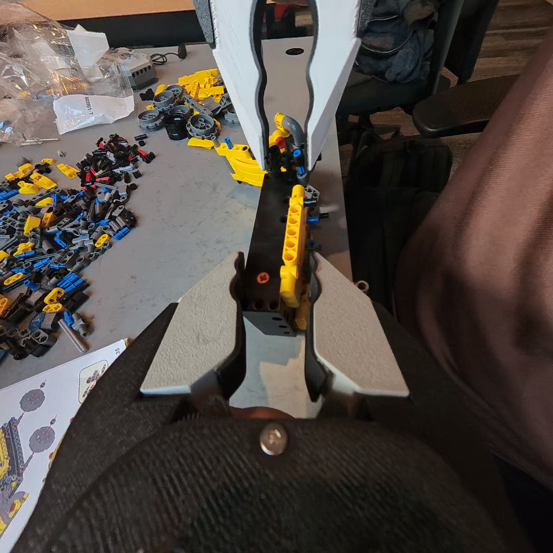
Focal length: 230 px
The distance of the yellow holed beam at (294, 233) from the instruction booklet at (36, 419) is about 20.8 centimeters.
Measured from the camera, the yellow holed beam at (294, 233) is 13.3 centimeters away.
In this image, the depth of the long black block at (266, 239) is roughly 14.0 centimeters.
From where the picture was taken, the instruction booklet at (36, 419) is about 15.3 centimeters away.
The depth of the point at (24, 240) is 23.3 centimeters.
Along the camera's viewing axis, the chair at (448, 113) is 30.4 centimeters out.
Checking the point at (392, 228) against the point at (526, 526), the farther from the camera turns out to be the point at (392, 228).
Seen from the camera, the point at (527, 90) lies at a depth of 15.6 centimeters.
